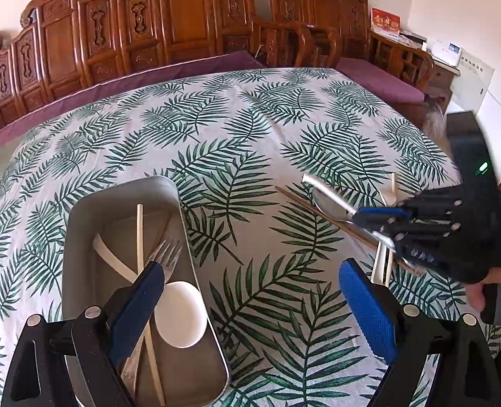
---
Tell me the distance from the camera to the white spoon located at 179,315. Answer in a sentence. In camera coordinates, the white spoon located at 179,315 has a depth of 17.4 centimetres.
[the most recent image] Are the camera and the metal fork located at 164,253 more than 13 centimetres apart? yes
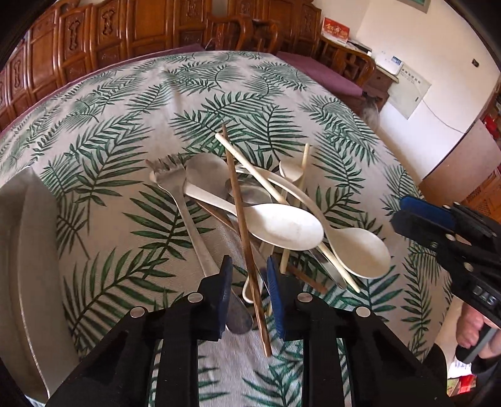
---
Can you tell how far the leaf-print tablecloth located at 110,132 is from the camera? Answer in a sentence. The picture puts the leaf-print tablecloth located at 110,132 at a depth of 18.8 centimetres.
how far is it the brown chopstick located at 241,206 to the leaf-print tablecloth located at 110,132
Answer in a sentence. The straight-line distance between the brown chopstick located at 241,206 and the leaf-print tablecloth located at 110,132 is 21.0 centimetres.
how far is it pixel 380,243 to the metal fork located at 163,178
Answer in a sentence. Measured point to point, pixel 380,243 and the metal fork located at 163,178 are 20.6 centimetres apart.
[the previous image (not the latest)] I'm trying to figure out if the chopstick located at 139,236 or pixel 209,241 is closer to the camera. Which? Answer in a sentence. Comparing how far the chopstick located at 139,236 and pixel 209,241 are from the camera, the nearer is the chopstick located at 139,236.
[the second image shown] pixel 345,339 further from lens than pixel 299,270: no
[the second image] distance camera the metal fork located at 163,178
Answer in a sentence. The depth of the metal fork located at 163,178 is 15.0 centimetres.
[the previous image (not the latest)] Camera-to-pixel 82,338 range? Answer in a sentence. Pixel 82,338 is at a depth of 5.5 centimetres.
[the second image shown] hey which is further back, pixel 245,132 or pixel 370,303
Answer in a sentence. Checking pixel 245,132 against pixel 370,303, the farther from the camera turns out to be pixel 245,132.
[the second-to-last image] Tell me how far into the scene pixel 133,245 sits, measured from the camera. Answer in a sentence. The distance from the camera to pixel 133,245 is 23.1 centimetres.
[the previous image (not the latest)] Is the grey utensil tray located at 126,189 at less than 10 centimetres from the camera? no
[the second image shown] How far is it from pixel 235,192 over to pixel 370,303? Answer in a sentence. The real-world distance between pixel 235,192 and pixel 370,303 is approximately 16.2 centimetres.
